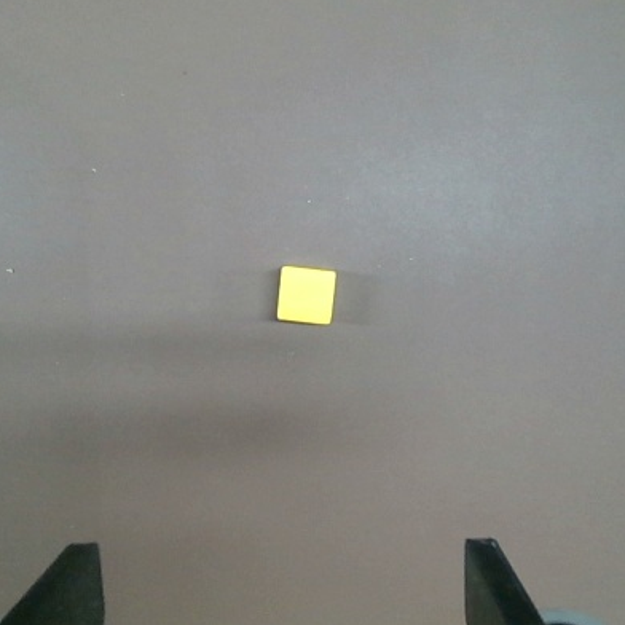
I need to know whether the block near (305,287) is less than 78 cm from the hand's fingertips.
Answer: yes
